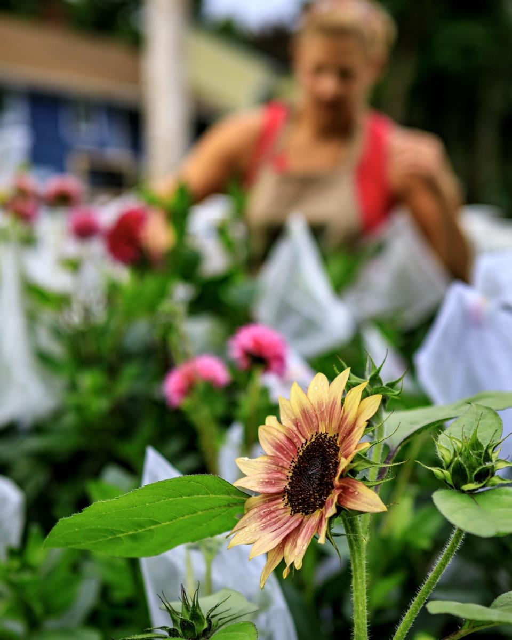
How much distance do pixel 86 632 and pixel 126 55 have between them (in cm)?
739

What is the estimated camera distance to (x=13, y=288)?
2.70 feet

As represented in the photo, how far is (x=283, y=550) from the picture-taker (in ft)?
0.84

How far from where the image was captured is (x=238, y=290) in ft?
2.77

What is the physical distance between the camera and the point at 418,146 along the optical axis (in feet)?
4.03

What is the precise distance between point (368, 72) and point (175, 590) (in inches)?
41.4

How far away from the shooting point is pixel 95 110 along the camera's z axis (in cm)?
695

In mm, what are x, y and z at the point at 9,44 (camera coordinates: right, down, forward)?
(-2247, -2519, 6113)

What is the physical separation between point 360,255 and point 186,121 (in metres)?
3.32

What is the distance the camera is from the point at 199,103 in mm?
7699

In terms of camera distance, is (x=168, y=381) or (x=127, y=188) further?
(x=127, y=188)

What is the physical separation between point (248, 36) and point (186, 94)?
18.8ft

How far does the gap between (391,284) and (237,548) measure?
728 millimetres

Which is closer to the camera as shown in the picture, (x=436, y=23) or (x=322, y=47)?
(x=322, y=47)

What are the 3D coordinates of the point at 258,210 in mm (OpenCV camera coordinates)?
(5, -194, 1183)

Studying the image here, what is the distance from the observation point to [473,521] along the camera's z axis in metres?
0.23

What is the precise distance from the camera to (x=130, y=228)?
2.76 feet

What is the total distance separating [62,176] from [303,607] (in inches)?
31.5

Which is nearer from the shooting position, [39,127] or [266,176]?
[266,176]

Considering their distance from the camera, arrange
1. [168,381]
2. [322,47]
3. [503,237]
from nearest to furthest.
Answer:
[168,381] → [322,47] → [503,237]

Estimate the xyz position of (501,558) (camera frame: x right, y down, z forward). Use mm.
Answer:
(192, 187, 524)

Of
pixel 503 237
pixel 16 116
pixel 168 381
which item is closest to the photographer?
pixel 168 381

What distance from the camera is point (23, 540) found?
65 cm
